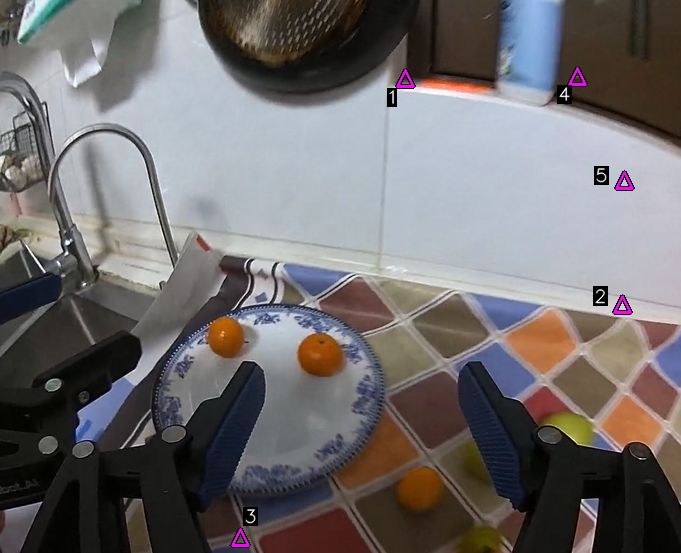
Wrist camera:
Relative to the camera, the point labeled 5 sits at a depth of 24 cm.
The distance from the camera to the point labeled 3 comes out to 19 cm.
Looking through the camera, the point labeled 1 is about 32 cm away.
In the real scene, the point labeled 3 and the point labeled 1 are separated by 45 cm, point to point.
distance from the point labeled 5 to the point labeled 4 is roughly 13 cm
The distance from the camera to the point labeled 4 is 26 cm.
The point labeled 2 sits 31 cm from the camera.
